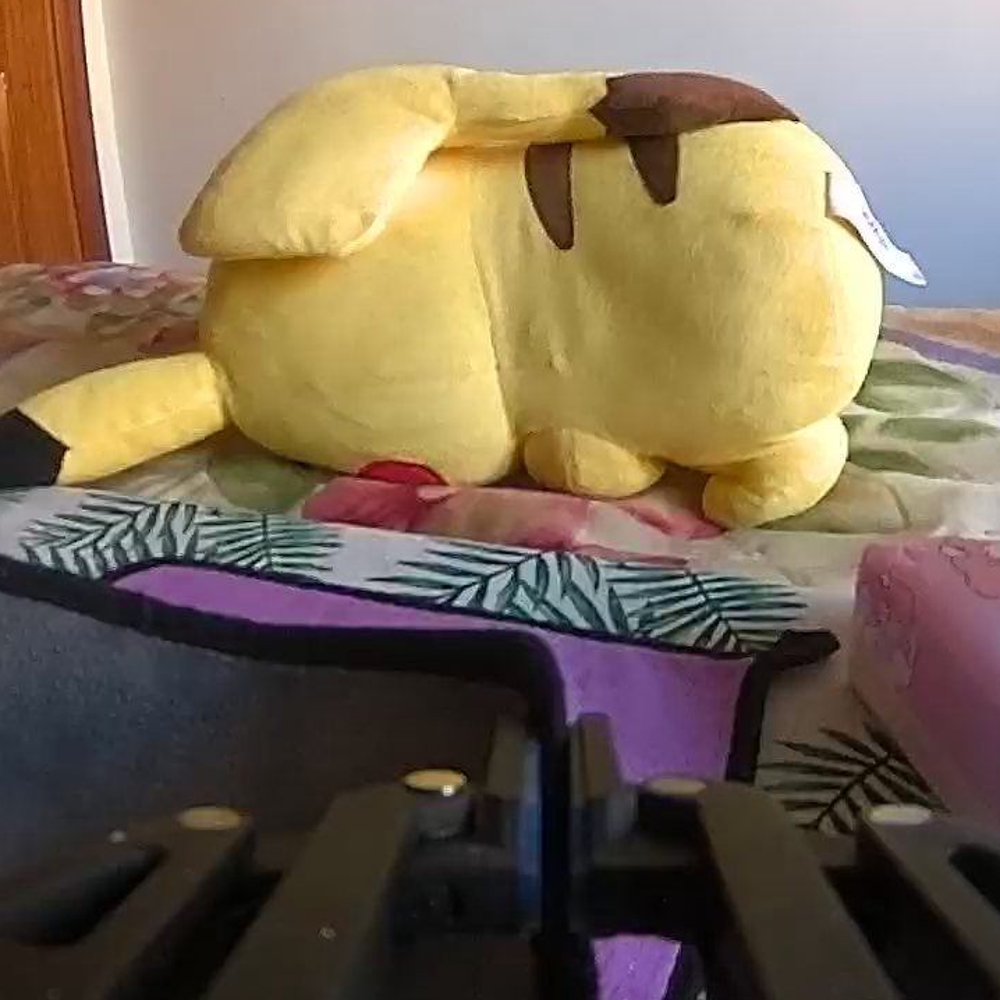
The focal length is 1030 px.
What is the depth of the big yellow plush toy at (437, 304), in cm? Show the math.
Real span ≈ 20.9 cm
Opposite edges: (429, 468), (450, 67)
Apparent span = sqrt((450 - 429)^2 + (468 - 67)^2) = 402 px
Distance = focal length * real span / apparent span = 1030 * 20.9 / 402 = 53.5 cm
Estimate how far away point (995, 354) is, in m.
0.642
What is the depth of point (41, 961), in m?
0.060
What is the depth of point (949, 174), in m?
1.304
